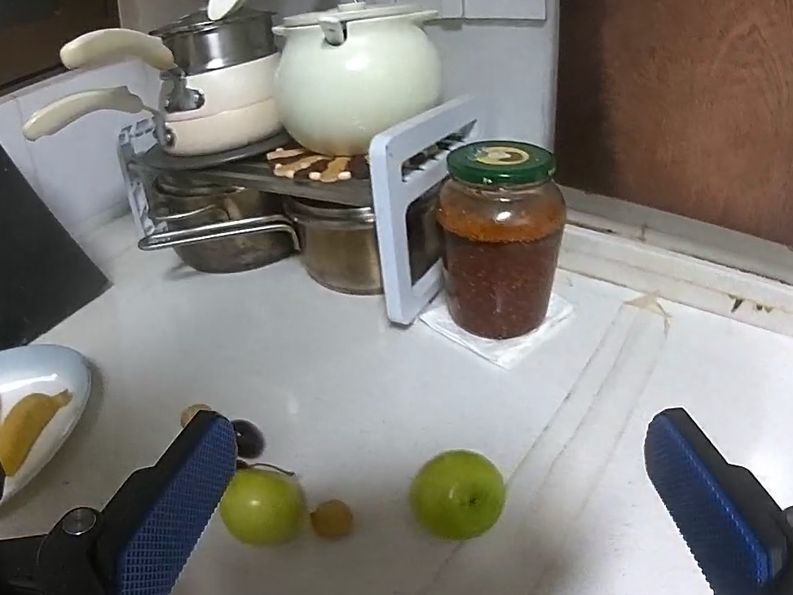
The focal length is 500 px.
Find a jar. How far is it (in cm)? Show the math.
Pixel: (502, 211)
Opposite edges: (442, 240), (560, 240)
Apparent span = 560 - 442 = 118 px
True span ~ 8.8 cm
Distance from the camera = focal length * true span / apparent span = 500 * 8.8 / 118 = 37.3 cm
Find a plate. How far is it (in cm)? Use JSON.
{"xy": [26, 369], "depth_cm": 35.9}
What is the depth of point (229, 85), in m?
0.45
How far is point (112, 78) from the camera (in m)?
0.52
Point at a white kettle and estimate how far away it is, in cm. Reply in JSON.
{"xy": [361, 68], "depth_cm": 38.1}
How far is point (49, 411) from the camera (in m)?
0.32
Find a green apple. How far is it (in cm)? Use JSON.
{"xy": [456, 495], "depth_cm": 24.1}
